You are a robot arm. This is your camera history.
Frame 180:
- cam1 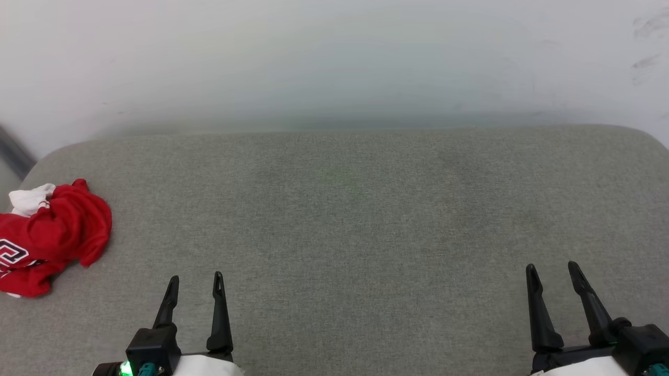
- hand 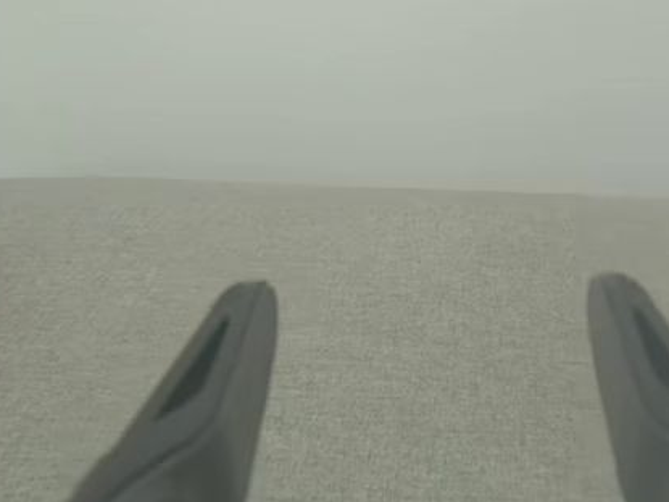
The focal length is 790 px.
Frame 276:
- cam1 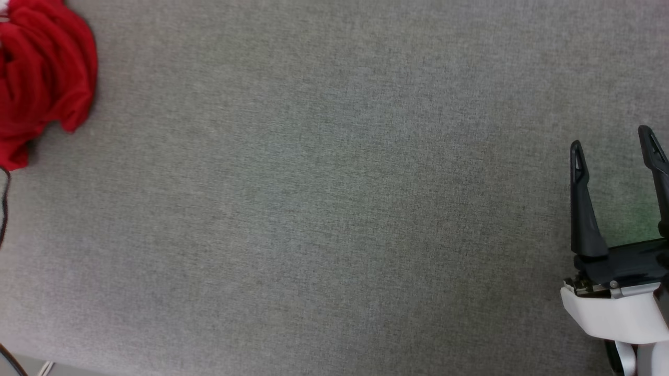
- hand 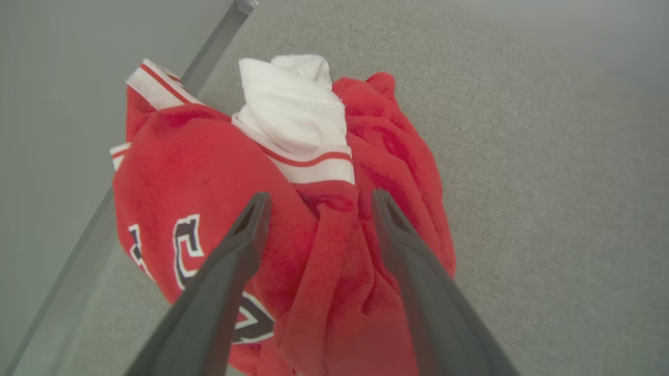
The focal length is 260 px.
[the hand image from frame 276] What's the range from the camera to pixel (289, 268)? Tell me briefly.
Depth: 11.0 centimetres.

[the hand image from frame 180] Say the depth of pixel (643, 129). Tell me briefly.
Roughly 62.8 centimetres.

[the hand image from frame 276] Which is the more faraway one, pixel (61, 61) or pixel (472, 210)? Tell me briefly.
Pixel (61, 61) lies farther out.

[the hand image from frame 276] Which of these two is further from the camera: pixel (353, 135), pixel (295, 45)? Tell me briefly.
Pixel (295, 45) is farther.

